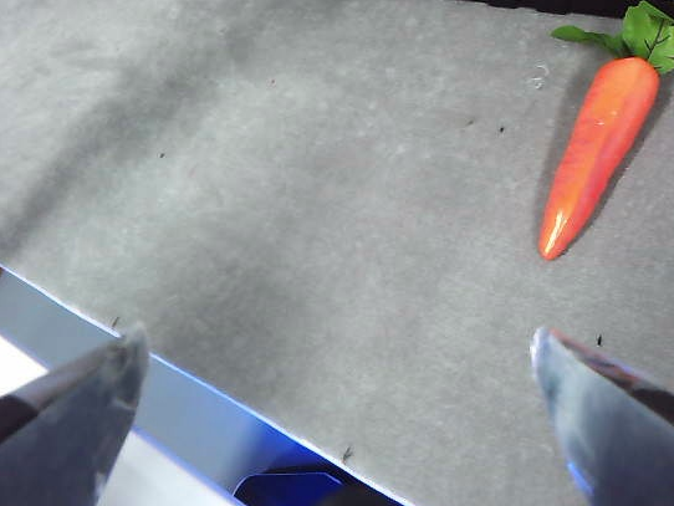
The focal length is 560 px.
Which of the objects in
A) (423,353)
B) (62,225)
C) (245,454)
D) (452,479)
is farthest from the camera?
(245,454)

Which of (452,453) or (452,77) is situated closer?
(452,453)

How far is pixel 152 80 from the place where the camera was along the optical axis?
1.858ft

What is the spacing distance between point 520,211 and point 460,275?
59mm

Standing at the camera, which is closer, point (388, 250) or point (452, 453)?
point (452, 453)

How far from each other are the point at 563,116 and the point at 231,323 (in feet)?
0.92

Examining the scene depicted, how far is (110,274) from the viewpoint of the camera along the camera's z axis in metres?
0.47

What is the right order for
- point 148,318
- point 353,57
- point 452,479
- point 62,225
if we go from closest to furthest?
point 452,479
point 148,318
point 353,57
point 62,225

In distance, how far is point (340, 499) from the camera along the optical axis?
0.350ft

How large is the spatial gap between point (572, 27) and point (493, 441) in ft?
0.91

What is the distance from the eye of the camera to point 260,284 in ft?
1.36

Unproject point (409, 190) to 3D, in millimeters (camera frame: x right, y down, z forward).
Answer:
(53, -45, 406)

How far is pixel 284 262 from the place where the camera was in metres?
0.42

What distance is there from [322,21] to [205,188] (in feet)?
0.63

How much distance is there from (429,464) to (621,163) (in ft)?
0.74

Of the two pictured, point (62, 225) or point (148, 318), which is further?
point (62, 225)

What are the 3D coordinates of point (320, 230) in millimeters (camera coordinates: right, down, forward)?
(-13, -17, 417)

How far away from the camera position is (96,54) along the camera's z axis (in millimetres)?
618

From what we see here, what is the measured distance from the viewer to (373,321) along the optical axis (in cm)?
37.3

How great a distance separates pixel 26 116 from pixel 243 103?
0.896 feet

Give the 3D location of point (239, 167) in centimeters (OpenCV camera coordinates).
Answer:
(-8.3, -7.3, 47.3)

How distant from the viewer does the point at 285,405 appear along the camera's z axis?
369 millimetres

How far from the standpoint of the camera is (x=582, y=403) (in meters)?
0.11
